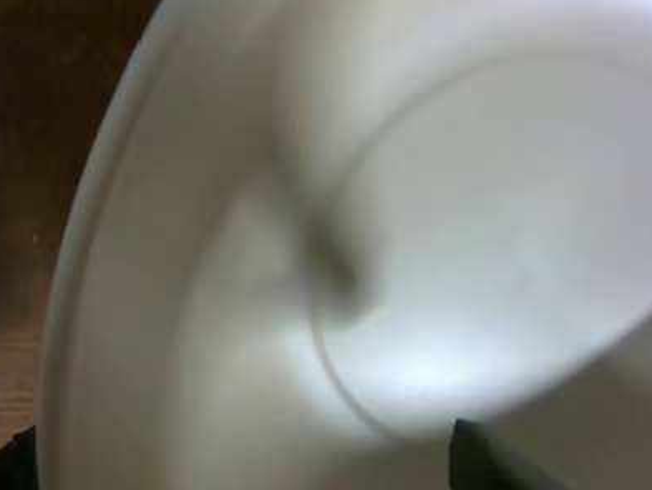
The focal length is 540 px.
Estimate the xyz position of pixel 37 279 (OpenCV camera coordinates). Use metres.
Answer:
(-0.061, 0.007, 0.106)

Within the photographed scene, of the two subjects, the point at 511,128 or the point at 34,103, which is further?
the point at 511,128

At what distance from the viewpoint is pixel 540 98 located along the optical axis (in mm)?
117

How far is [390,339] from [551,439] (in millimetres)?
49

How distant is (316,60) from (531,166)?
54 mm

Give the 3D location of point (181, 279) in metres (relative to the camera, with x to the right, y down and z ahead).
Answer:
(-0.027, 0.007, 0.098)

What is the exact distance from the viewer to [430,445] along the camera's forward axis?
0.130 metres

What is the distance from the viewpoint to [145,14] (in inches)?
3.81

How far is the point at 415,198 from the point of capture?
115 mm

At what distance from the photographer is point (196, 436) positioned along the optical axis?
0.348 feet

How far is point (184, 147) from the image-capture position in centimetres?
9.3

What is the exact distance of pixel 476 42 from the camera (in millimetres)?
108

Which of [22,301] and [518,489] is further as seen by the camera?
[22,301]

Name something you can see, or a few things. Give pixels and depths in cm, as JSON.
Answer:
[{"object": "cream bowl", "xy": [443, 245], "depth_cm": 11.9}]

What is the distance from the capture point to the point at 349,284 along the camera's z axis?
0.115 metres

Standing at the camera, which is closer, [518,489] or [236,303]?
[518,489]

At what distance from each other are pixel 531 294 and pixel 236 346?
0.065 m

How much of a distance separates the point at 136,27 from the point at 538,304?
0.333 ft
